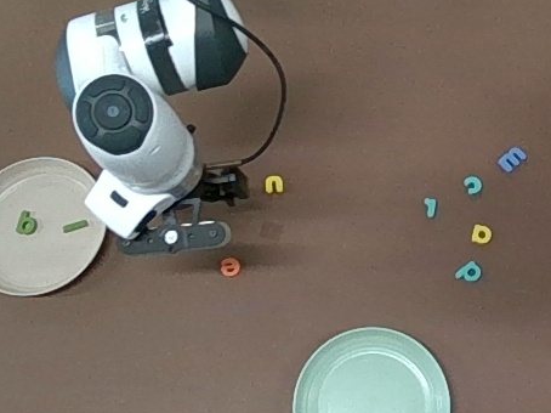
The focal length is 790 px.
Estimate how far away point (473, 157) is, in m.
1.15
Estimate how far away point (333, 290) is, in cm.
108.1
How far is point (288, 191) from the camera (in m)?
1.13
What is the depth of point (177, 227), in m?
0.87
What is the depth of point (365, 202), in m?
1.12
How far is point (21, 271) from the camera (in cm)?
108.4
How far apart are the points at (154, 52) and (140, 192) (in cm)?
15.1
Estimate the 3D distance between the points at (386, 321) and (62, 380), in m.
0.43
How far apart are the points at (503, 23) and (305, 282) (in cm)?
50.1
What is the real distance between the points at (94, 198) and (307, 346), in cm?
35.5
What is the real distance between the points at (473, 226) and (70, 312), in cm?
56.3
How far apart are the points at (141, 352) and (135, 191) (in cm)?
32.0
